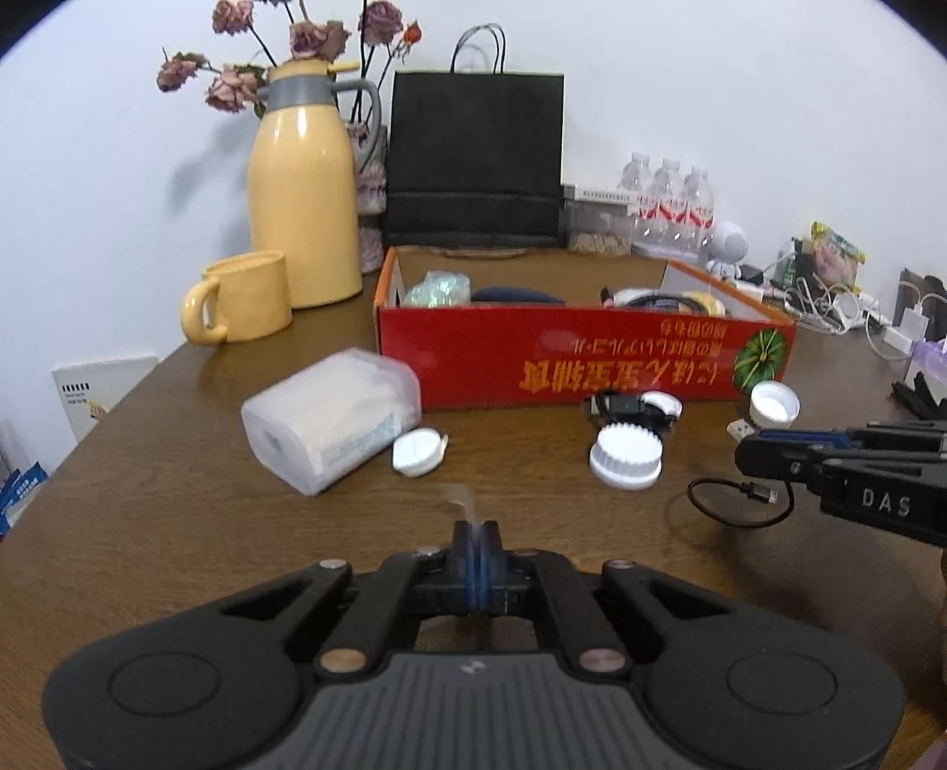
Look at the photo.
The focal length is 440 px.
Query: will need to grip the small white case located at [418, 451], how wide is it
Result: 28 millimetres, roughly.
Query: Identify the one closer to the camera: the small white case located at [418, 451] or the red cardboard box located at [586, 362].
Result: Should be the small white case.
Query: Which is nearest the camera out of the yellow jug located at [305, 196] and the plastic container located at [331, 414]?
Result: The plastic container is closer.
